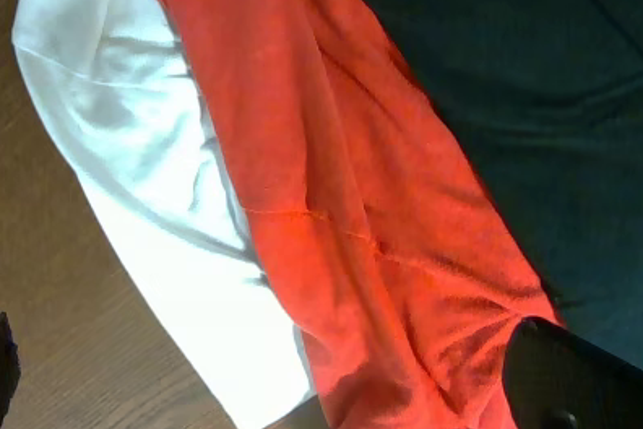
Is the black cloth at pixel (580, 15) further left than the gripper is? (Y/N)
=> N
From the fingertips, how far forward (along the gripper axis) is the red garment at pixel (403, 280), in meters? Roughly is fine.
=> 0.11 m
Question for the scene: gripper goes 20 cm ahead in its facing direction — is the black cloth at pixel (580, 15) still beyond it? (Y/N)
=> N
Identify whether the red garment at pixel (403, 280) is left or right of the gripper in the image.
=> right
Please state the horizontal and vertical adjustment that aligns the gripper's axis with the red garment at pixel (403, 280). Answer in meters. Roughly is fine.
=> right 0.06 m, down 0.07 m
